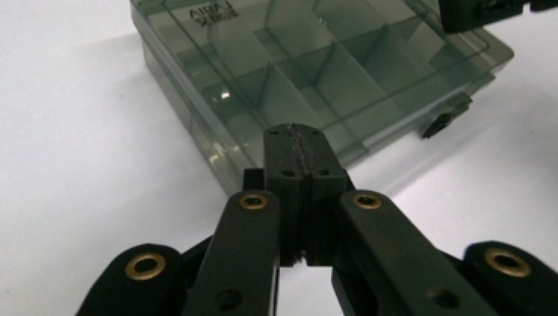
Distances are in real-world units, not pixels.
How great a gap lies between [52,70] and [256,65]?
0.120m

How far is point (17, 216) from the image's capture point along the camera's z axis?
0.146m

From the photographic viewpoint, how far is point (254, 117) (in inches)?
8.06

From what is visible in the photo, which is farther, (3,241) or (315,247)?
(3,241)

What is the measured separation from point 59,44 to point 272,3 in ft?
0.457

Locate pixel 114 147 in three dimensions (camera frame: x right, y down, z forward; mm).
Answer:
(-89, -6, 173)

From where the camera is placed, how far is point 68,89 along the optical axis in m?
0.182

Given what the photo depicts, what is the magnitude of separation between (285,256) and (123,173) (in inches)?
4.61

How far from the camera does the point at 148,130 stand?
0.603 feet

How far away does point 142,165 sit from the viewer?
0.568 feet

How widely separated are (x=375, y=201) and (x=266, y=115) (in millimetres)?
132

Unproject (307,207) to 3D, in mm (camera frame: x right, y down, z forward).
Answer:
(7, 13, 87)

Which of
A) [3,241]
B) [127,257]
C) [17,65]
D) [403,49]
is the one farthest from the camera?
[403,49]

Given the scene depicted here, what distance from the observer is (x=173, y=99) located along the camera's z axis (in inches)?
7.30

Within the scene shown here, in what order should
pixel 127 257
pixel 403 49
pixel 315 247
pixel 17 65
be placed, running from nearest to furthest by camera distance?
pixel 127 257 < pixel 315 247 < pixel 17 65 < pixel 403 49

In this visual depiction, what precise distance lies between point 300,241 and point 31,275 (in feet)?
0.410

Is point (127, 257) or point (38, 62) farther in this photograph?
point (38, 62)

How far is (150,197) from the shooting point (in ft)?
0.546

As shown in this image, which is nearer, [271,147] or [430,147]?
[271,147]

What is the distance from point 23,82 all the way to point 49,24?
0.047 meters

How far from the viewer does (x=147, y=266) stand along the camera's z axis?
0.206 ft

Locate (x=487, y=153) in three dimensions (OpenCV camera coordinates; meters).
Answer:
(0.155, -0.003, 0.248)

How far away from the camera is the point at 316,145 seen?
100mm
